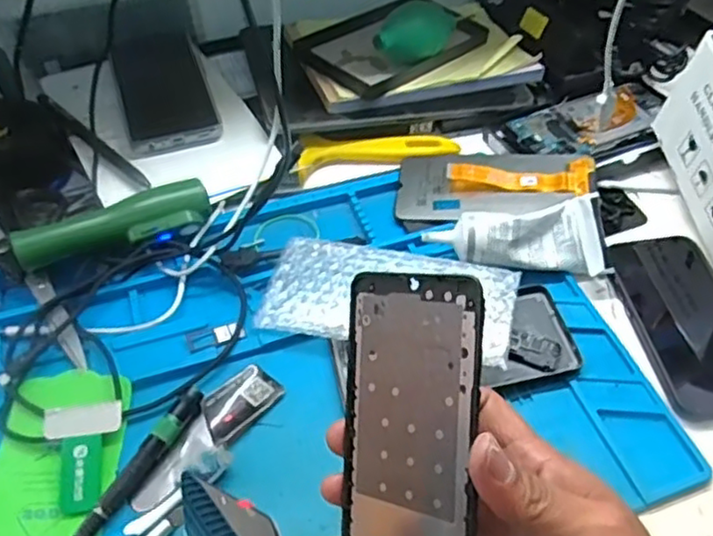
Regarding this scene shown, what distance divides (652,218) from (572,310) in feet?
0.46

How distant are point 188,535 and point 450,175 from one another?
326mm

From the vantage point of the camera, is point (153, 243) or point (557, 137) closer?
point (153, 243)

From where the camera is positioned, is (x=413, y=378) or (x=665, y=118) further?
(x=665, y=118)

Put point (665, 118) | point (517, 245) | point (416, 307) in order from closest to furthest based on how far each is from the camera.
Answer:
1. point (416, 307)
2. point (517, 245)
3. point (665, 118)

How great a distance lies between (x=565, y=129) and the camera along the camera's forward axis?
598 millimetres

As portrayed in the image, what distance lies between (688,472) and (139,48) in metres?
0.58

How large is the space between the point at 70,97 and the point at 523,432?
509 millimetres

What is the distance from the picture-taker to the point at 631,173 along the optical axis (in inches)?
22.68

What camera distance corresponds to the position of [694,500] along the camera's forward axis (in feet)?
1.26

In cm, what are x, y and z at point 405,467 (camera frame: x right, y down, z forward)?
(2.2, 8.9, 29.5)

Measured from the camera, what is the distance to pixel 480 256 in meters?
0.48

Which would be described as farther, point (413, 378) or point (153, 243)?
point (153, 243)

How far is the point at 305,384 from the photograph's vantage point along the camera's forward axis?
44.3cm

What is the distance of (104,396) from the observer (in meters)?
0.42

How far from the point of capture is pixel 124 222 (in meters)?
0.50

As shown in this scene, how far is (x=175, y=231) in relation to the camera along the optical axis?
1.680 feet

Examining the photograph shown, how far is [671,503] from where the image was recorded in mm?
385

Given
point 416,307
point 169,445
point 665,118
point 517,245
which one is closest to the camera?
point 416,307

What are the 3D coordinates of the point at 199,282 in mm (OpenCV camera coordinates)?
(-116, 11, 502)

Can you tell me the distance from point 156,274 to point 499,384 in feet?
0.87

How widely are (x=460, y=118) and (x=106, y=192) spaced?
31.2cm

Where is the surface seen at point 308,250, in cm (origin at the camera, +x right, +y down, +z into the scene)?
(-3.6, -1.3, 50.5)
